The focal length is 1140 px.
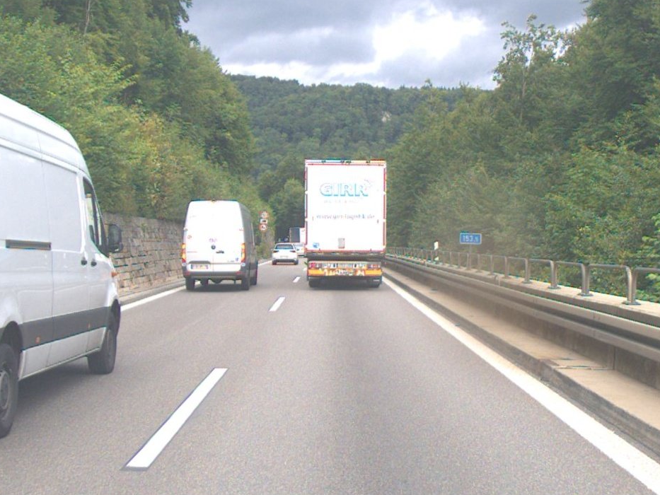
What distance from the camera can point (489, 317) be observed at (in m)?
20.9

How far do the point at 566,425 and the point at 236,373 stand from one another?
4.78 meters

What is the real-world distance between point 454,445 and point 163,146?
1437 inches

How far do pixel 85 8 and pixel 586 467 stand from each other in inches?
2603

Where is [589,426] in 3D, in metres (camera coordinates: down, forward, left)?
(1.44, 9.58, -2.19)

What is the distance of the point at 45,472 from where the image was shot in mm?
7657

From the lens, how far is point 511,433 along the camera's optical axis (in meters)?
9.15

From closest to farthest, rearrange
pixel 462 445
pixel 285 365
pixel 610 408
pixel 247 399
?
pixel 462 445, pixel 610 408, pixel 247 399, pixel 285 365

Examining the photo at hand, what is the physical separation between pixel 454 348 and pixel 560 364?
3721 mm

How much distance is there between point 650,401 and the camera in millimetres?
9997

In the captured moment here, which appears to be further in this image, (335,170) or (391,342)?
(335,170)

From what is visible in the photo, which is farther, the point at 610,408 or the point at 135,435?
the point at 610,408

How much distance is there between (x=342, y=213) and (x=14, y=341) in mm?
26339

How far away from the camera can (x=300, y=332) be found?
19.1 meters

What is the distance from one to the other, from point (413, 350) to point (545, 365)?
3.01m

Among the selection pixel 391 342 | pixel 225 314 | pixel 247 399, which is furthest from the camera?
pixel 225 314

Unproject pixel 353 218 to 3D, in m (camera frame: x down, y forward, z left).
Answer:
(-0.84, 35.17, -0.73)

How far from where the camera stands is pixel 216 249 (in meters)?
33.3

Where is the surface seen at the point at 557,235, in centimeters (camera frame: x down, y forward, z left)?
(-41, 4201, -838)

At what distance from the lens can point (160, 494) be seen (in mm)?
6871

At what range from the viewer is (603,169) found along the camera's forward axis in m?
38.8

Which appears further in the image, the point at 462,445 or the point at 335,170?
the point at 335,170

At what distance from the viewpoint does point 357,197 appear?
3503 centimetres
